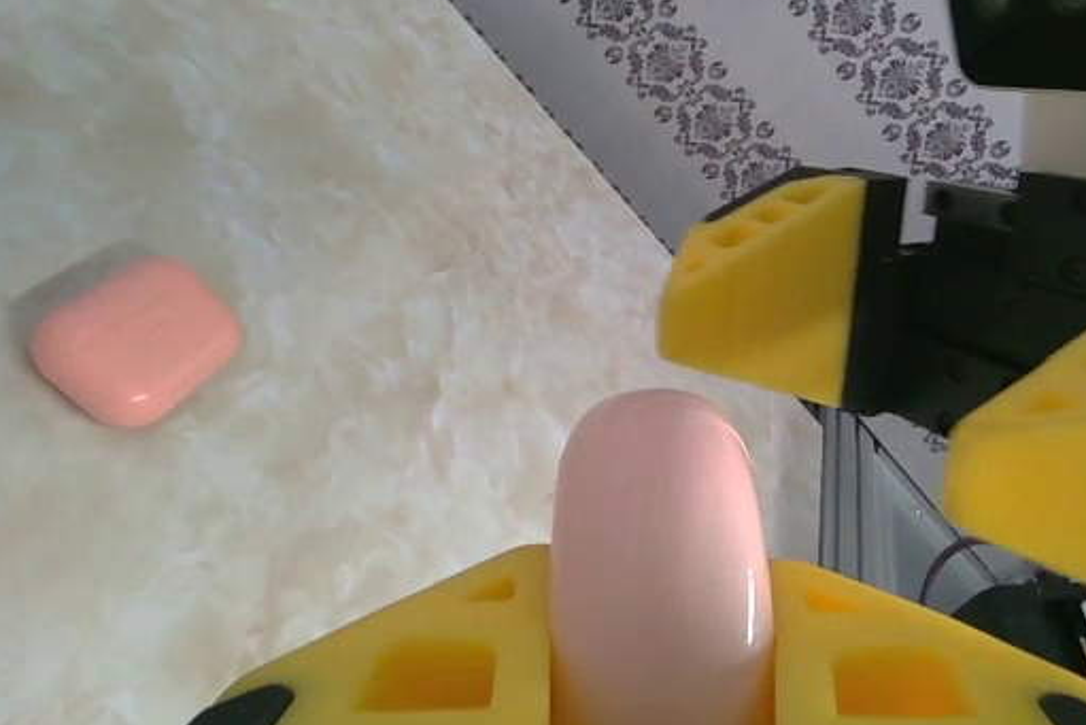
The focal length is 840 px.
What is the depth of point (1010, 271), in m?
0.190
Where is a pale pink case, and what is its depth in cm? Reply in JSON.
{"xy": [145, 336], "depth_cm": 26.2}
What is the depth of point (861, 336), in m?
0.209
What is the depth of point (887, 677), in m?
0.070
